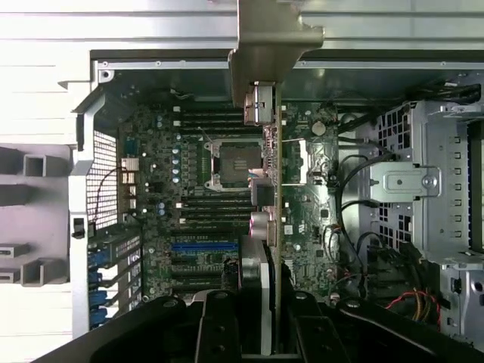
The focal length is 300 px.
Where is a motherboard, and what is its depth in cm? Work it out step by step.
Position in the image: (195, 149)
Opposite edges: (124, 203), (330, 196)
Apparent size = sqrt((330 - 124)^2 + (203 - 196)^2) = 206 px
Actual size: about 29.2 cm
Distance = focal length * actual size / apparent size = 300 * 29.2 / 206 = 42.5 cm
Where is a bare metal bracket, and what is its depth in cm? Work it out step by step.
Position in the image: (398, 181)
Opposite edges: (370, 182), (440, 182)
Apparent size = 440 - 370 = 70 px
Actual size: about 8.4 cm
Distance = focal length * actual size / apparent size = 300 * 8.4 / 70 = 36.0 cm
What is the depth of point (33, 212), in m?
0.437
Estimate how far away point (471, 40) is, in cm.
45.3
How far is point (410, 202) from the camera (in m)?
0.355
